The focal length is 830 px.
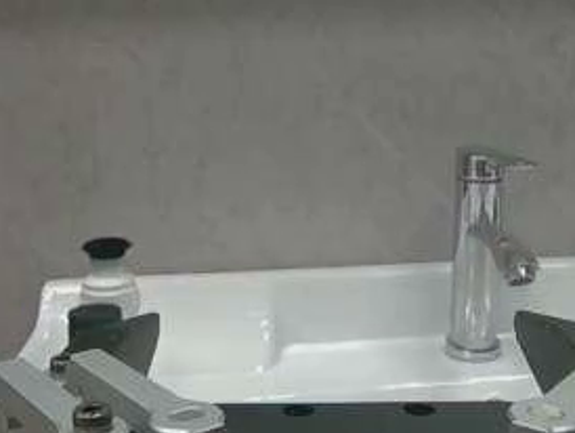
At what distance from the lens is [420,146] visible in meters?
0.761

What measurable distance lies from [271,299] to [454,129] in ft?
0.749

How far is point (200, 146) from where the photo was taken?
74.5cm

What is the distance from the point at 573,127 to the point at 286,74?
275mm

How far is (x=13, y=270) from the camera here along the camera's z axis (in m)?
0.751

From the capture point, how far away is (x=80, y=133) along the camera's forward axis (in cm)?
73.4

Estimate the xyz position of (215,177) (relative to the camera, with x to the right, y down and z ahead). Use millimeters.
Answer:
(-66, -36, 751)

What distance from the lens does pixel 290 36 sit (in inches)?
28.89

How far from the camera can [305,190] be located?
759mm

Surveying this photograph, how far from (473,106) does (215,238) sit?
0.267 meters

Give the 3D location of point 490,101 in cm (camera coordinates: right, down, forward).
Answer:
(18.7, -10.7, 75.8)

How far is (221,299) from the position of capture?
29.36 inches

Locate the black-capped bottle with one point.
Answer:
(108, 267)

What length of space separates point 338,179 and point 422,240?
0.098 m

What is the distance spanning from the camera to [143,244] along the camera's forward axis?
75.7cm
